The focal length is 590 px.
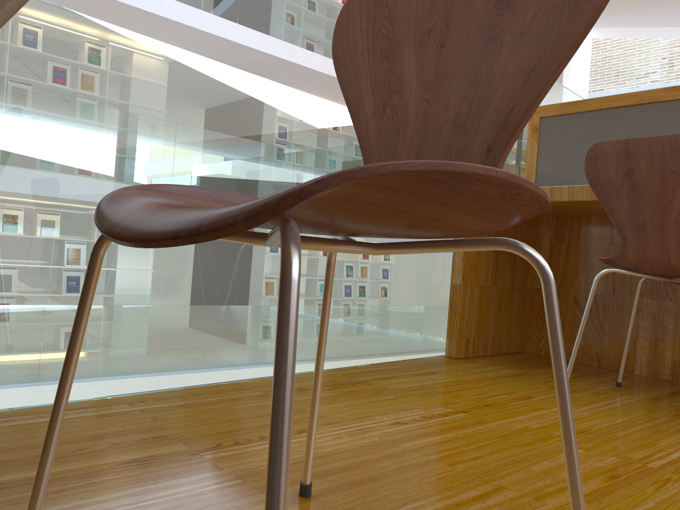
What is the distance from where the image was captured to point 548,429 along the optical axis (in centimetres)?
125

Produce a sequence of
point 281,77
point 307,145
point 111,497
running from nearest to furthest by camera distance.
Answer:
point 111,497 → point 307,145 → point 281,77

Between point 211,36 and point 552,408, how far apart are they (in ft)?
21.0

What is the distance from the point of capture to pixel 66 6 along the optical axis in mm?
6264

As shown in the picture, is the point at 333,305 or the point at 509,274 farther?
the point at 509,274

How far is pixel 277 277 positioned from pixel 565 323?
50.3 inches

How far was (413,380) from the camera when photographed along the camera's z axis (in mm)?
1660

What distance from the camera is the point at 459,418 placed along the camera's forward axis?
129 centimetres

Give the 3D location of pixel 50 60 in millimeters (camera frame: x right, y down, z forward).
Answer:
(-547, -367, 1113)

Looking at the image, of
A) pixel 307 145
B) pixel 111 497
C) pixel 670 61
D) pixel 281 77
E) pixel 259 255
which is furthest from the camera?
pixel 670 61

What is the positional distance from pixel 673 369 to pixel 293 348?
6.70 feet

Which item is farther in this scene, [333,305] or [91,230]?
[333,305]

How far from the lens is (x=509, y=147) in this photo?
0.57 m

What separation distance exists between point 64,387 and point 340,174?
39 centimetres

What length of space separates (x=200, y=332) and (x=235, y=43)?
20.6 feet

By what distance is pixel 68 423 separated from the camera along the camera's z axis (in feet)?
3.44

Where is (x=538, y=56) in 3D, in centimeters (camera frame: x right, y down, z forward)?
(19, -19, 56)

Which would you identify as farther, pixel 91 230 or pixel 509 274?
pixel 509 274

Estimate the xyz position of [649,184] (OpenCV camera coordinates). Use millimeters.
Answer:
(757, -172, 1442)

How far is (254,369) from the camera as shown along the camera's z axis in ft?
4.96

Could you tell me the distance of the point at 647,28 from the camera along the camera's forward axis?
9.17 metres

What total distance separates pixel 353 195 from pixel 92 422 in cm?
90

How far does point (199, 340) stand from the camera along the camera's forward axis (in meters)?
1.39
